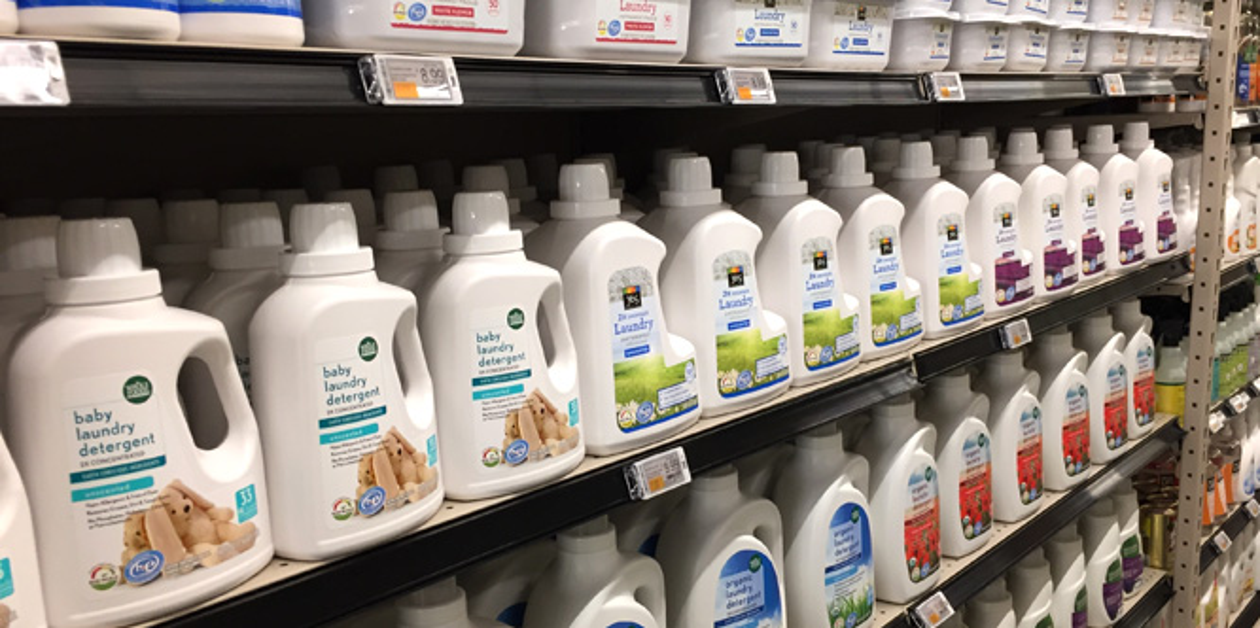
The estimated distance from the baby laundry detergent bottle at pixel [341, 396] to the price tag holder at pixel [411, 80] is 25 cm.
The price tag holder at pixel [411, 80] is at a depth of 136 cm.
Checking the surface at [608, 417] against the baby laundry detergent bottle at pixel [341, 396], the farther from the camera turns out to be the surface at [608, 417].
